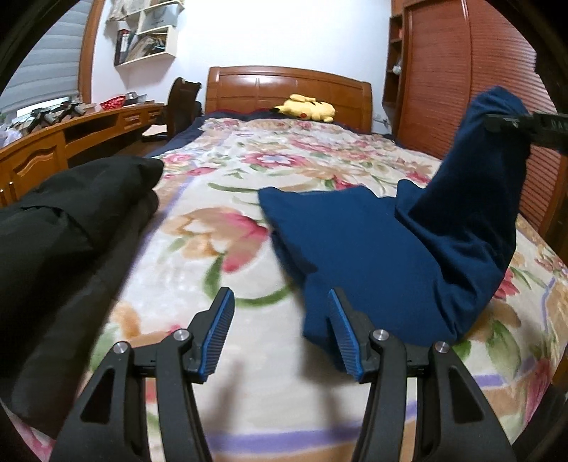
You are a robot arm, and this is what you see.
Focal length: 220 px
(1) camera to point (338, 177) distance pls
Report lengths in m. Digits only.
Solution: 0.552
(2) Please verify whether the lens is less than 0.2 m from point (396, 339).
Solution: Yes
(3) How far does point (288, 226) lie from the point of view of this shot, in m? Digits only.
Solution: 0.271
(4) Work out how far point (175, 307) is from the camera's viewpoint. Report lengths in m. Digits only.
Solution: 0.183
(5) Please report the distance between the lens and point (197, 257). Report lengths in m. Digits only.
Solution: 0.251
